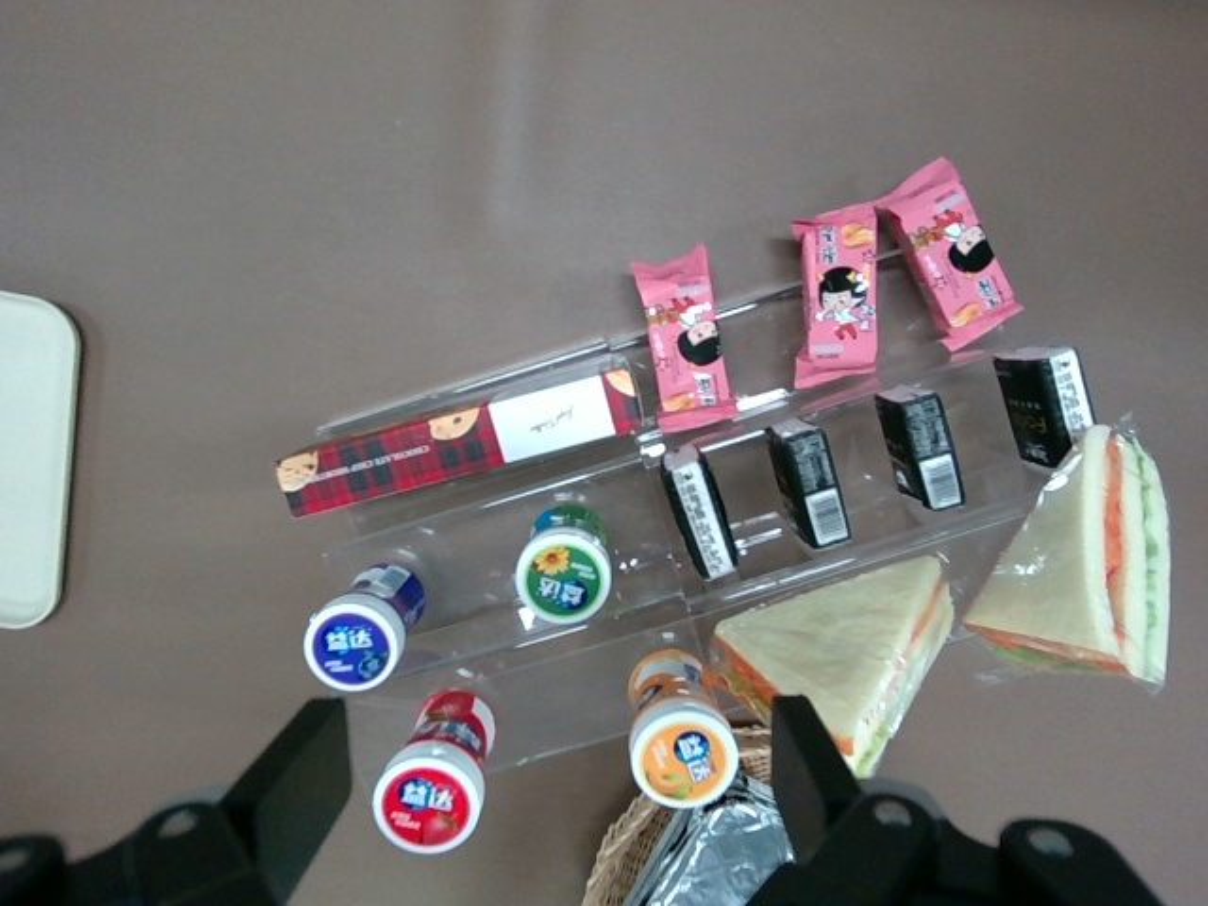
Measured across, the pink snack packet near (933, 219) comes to 0.05 m.
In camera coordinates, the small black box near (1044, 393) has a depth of 0.44 m.
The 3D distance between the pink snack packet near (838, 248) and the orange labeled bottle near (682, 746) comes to 0.34 m.
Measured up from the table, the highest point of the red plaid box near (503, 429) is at 0.11 m.
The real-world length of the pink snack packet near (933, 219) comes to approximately 0.12 m.
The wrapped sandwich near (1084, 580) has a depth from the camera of 0.36 m.
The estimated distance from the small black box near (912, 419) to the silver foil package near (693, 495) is 0.14 m.
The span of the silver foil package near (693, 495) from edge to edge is 0.03 m.
